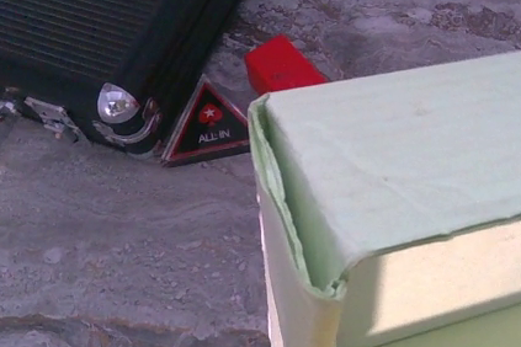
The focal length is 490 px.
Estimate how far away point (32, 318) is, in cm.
27.4
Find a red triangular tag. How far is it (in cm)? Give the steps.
Pixel: (212, 131)
Edges: (180, 118), (241, 153)
Size in pixels = √((241 − 180)² + (153 − 118)²) = 70 px
Actual size ≈ 4.6 cm
Depth = focal length × actual size / size in pixels = 490 × 4.6 / 70 = 32.2 cm
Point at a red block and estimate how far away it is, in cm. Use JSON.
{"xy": [277, 68], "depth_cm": 29.6}
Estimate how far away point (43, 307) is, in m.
0.276
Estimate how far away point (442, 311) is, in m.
0.155
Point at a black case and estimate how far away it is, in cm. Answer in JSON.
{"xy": [35, 12], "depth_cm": 27.3}
